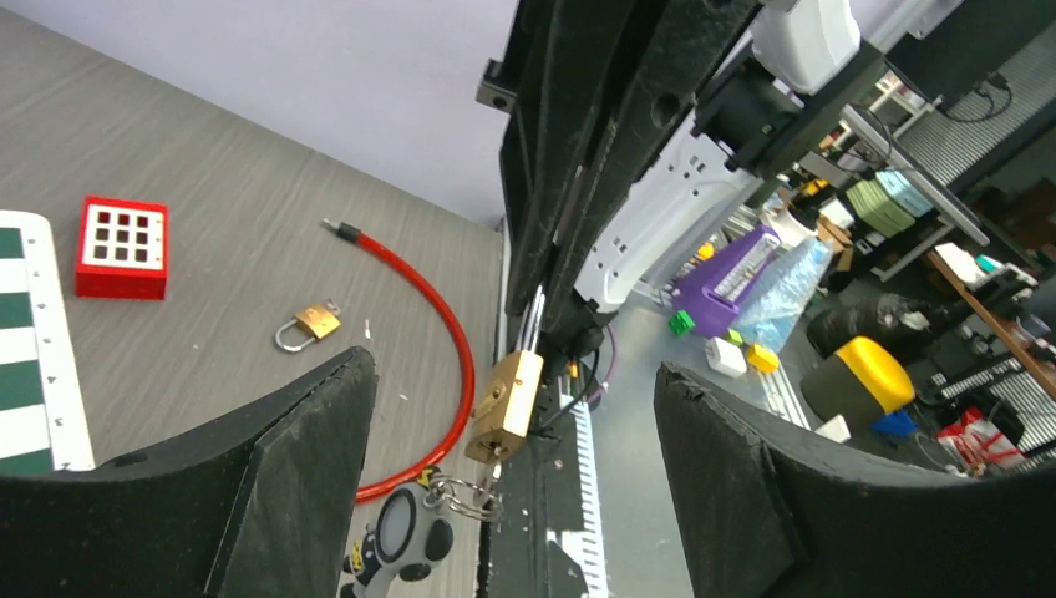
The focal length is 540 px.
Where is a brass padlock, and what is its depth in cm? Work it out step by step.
Position in the image: (316, 320)
Edge pixels: (276, 343), (339, 309)
Apparent span = √((339 - 276)² + (343 - 309)²) = 72 px
True span ≈ 7.4 cm
Distance from the camera = focal length × true span / apparent span = 540 × 7.4 / 72 = 55.5 cm
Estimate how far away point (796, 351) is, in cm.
297.5
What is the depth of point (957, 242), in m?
3.053
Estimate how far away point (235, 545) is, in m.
0.076
